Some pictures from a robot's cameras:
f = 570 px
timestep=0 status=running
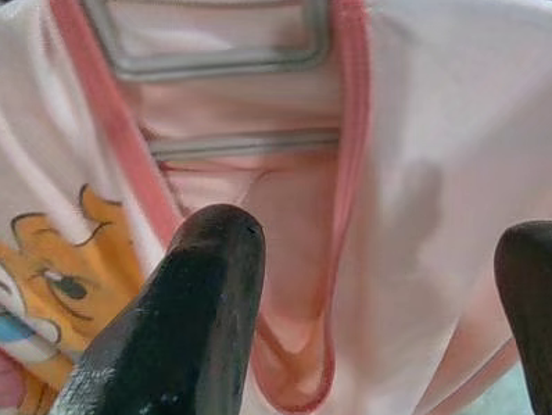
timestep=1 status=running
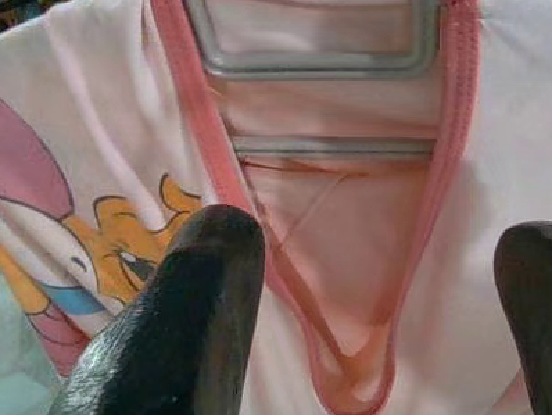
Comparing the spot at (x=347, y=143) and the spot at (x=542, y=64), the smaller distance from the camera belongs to the spot at (x=542, y=64).
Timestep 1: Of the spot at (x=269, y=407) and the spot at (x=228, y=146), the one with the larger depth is the spot at (x=269, y=407).
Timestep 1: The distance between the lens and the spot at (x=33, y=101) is 8.8 in.
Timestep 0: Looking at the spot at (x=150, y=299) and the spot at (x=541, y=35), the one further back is the spot at (x=541, y=35).
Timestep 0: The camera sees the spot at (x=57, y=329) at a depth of 13.4 in.
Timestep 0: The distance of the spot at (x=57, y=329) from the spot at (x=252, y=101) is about 8.1 in.
